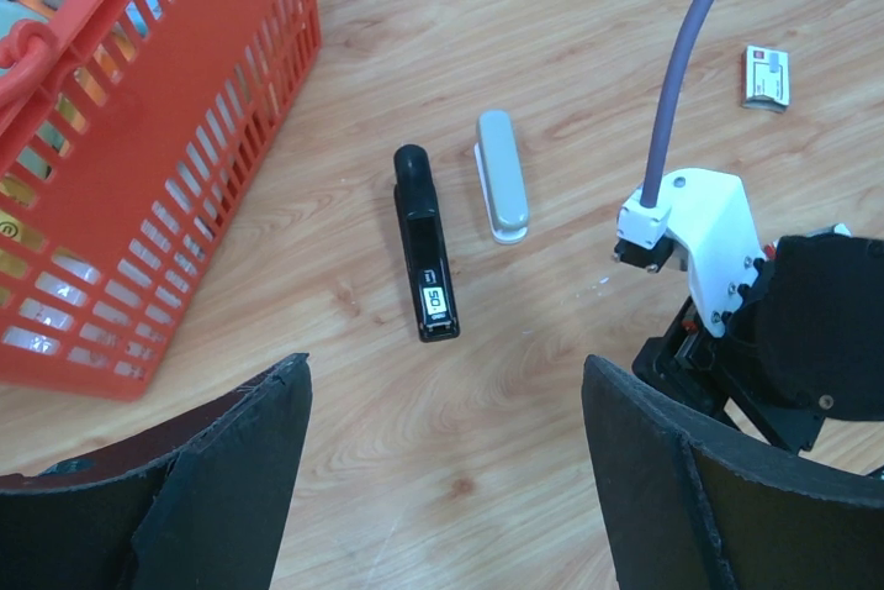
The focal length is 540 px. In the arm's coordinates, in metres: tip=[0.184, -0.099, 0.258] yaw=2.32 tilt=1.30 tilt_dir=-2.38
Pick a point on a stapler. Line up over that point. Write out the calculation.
Stapler: pixel (425, 262)
Where the gripper would land: (459, 467)
Error right in the picture ≈ -0.025 m
Error up in the picture ≈ 0.142 m
Picture right, in the arm's axes = (cos(yaw), sin(yaw)) = (cos(2.32), sin(2.32)) = (-0.681, 0.732)
Picture up, in the arm's axes = (-sin(yaw), cos(yaw)) = (-0.732, -0.681)
Move = error right * picture right + error up * picture up = -0.025 * (-0.681, 0.732) + 0.142 * (-0.732, -0.681) = (-0.087, -0.115) m
Goal = tip + move = (0.184, -0.099) + (-0.087, -0.115) = (0.097, -0.214) m
Length of the move = sqrt((-0.087)^2 + (-0.115)^2) = 0.144 m
Lined up before the move (within 0.02 m)? 0.144 >= 0.02, so no
